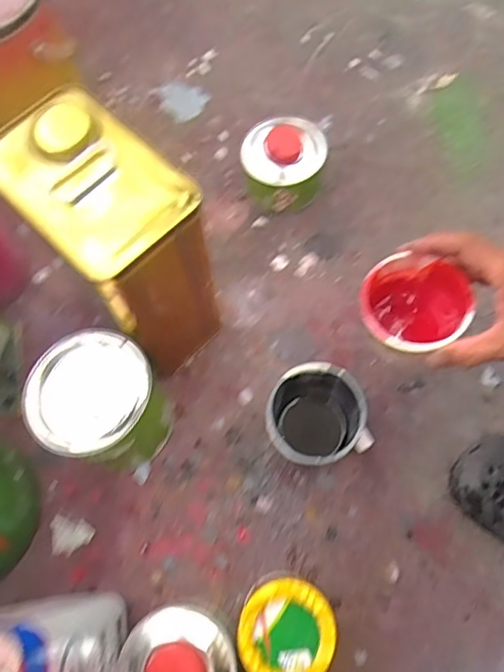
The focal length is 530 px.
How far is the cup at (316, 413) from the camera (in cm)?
54.1
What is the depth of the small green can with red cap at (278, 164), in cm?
67.3
